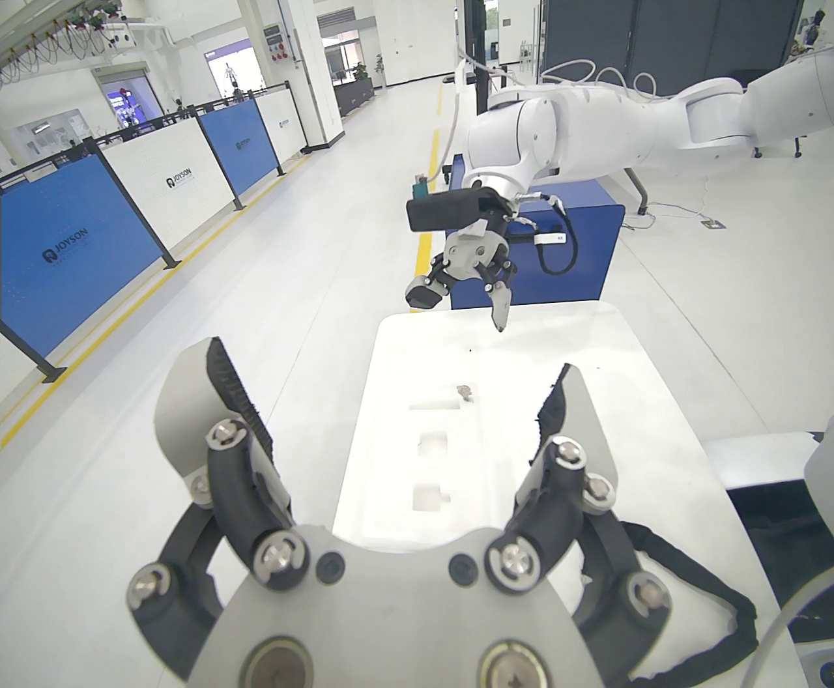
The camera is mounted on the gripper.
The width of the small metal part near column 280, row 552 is 0.01 m.
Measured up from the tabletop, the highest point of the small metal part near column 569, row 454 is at 0.43 m.
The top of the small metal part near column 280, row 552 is 0.45 m above the tabletop.
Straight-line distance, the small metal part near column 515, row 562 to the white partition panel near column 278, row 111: 6.35 m.
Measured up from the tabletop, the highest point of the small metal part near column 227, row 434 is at 0.45 m.
